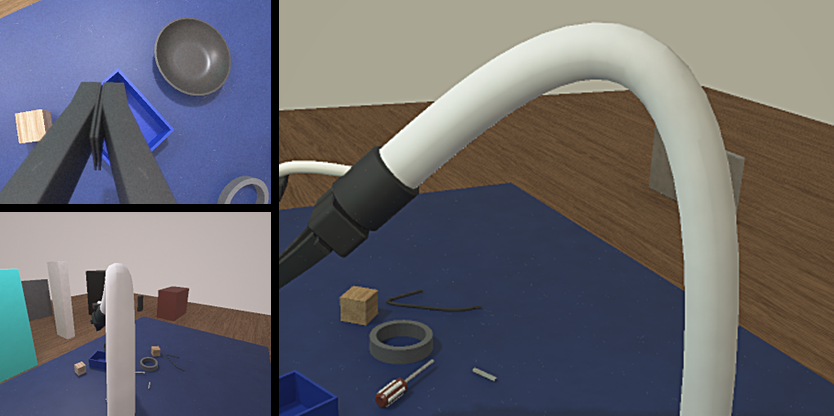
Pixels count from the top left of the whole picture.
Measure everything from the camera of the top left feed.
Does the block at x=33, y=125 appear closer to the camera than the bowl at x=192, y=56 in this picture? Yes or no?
Yes.
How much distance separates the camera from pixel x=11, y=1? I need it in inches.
39.6 inches.
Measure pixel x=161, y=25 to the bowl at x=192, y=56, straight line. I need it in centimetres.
7.5 centimetres.
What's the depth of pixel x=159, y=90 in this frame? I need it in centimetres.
33.4 centimetres.
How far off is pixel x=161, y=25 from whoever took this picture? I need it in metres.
0.349 metres.
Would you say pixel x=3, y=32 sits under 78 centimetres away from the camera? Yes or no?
Yes.
